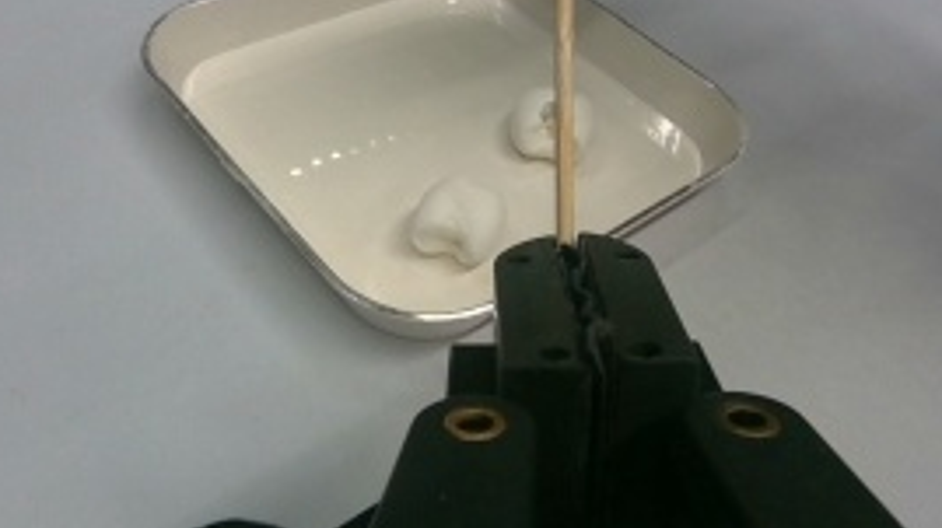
Operator: What are the camera-frame x, y, z coordinates of the white marshmallow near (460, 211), in inches? The axes are x right, y forward, z up.
Robot: (-0.4, 8.4, 0.7)
